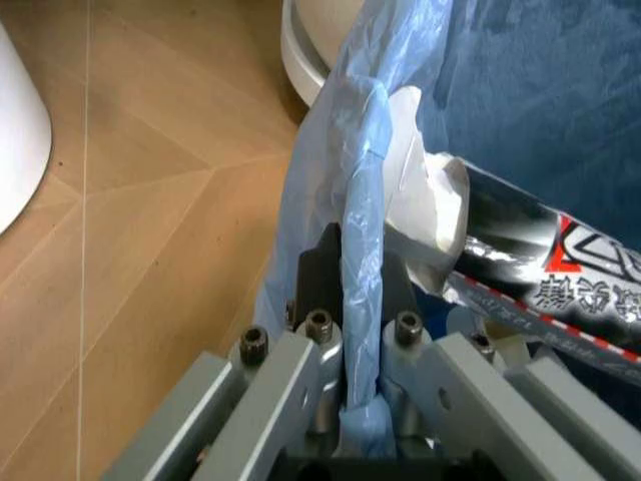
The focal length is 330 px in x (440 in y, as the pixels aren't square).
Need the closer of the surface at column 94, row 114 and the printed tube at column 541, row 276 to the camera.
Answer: printed tube at column 541, row 276
